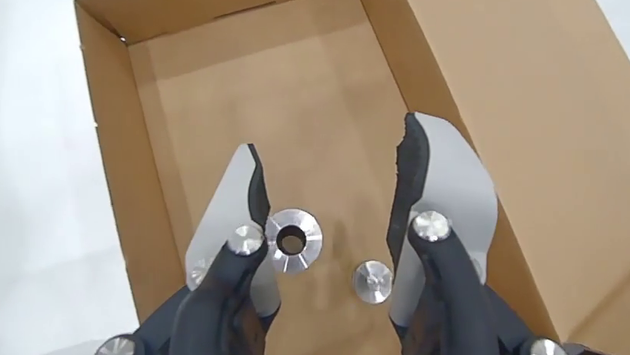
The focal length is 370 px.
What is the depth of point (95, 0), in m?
0.25
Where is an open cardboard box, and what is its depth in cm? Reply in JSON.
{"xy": [225, 64], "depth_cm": 30.6}
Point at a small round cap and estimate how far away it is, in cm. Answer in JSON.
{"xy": [373, 280], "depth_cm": 26.1}
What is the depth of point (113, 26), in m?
0.28
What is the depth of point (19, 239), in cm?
26.1
